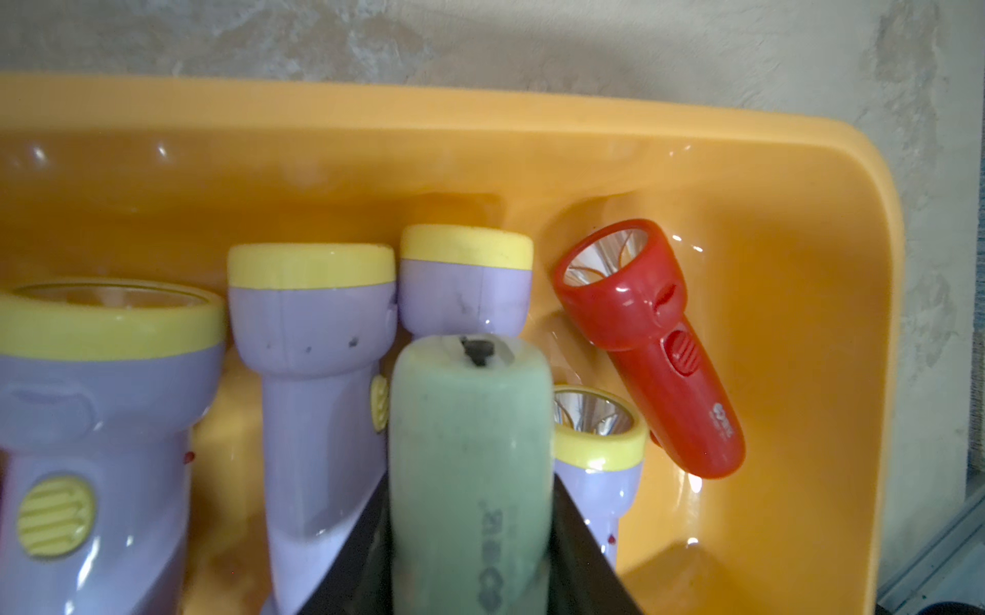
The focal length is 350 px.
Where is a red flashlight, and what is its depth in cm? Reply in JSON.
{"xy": [617, 280], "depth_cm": 12.8}
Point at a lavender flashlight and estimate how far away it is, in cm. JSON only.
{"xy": [313, 295], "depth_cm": 8.7}
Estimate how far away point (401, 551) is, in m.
0.07
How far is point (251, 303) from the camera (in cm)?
8.5
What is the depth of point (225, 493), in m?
0.12
